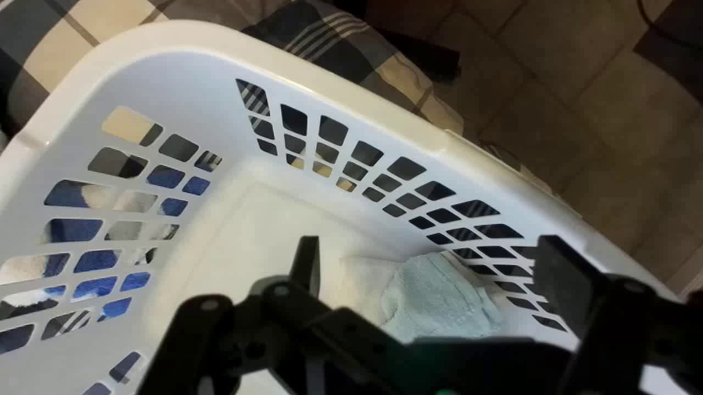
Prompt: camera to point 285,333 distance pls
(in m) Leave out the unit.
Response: 0.105

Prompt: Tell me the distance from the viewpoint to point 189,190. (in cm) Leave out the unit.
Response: 46.4

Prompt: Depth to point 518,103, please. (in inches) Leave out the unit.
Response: 47.9

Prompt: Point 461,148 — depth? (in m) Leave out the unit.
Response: 0.278

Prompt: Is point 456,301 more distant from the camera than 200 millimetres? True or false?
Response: True

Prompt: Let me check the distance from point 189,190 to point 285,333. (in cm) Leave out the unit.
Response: 40.0

